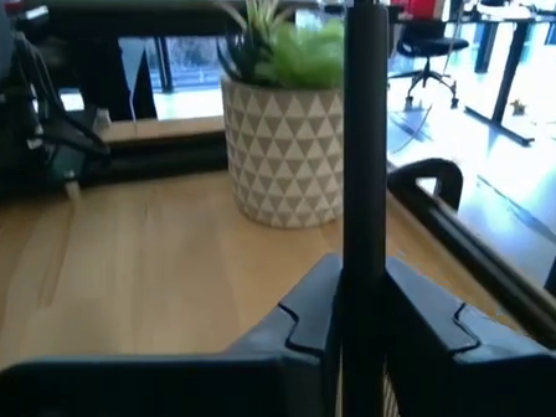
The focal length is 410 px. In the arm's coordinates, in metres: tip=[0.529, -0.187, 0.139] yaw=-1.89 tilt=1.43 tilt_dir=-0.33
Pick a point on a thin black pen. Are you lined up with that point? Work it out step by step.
Thin black pen: pixel (364, 164)
Where the gripper would land, going straight down: (364, 269)
Error right in the picture ≈ -0.003 m
Error up in the picture ≈ -0.005 m (measured in the arm's xy plane; from this camera angle, the point appears above the landing spot)
Picture right, in the arm's axes = (cos(yaw), sin(yaw)) = (cos(-1.89), sin(-1.89)) = (-0.314, -0.949)
Picture up, in the arm's axes = (-sin(yaw), cos(yaw)) = (0.949, -0.314)
Move = error right × picture right + error up × picture up = -0.003 × (-0.314, -0.949) + (-0.005) × (0.949, -0.314) = (-0.004, 0.004) m
Target = tip + move = (0.529, -0.187) + (-0.004, 0.004) = (0.525, -0.183) m
Length of the move = √((-0.004)² + 0.004²) = 0.006 m
Lined up (within 0.02 m)? 0.006 < 0.02, so yes
